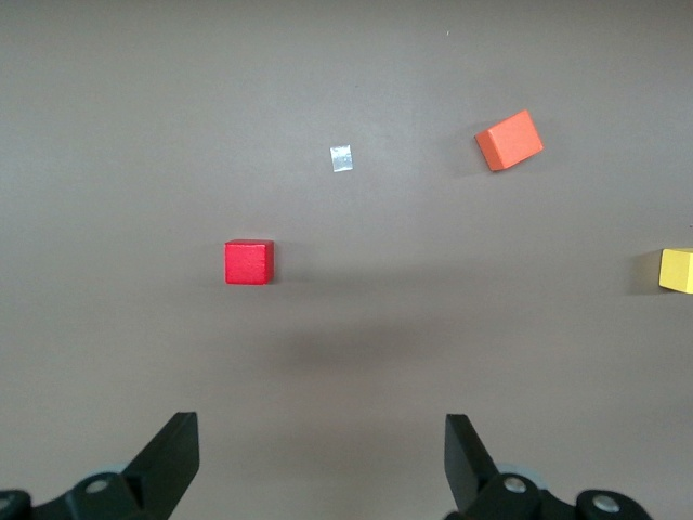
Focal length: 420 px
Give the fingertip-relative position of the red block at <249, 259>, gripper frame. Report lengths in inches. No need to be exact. Approximately 4in to the left, 2in up and 13in forward.
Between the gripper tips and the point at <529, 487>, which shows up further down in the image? In the image, the point at <529, 487> appears further down.
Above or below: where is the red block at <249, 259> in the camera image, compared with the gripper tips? In the camera image, the red block at <249, 259> is above the gripper tips.
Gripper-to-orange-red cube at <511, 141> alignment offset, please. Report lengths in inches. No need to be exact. Slide 7in to the right and 7in up.
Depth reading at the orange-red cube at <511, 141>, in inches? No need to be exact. 18in, roughly.
